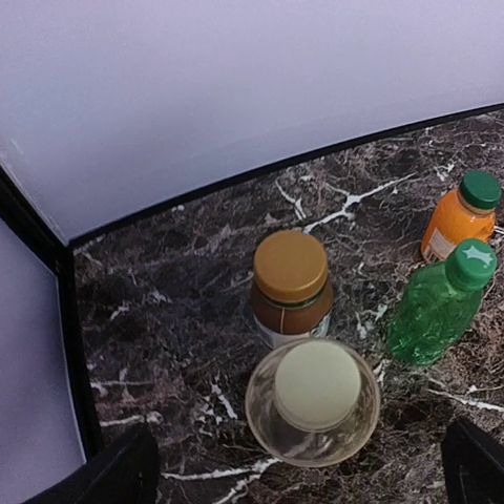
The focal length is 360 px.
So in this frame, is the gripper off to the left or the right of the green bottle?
Left.
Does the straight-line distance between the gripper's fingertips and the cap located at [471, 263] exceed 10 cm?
Yep.
